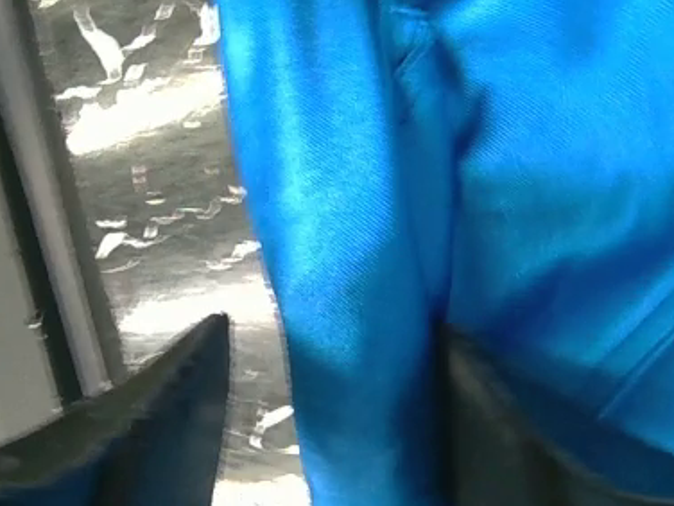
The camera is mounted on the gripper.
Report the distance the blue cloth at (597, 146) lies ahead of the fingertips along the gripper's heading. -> About 1.2 cm.
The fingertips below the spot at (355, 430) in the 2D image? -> No.
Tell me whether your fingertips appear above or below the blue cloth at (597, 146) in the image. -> Below.
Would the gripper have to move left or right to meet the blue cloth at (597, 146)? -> Right.
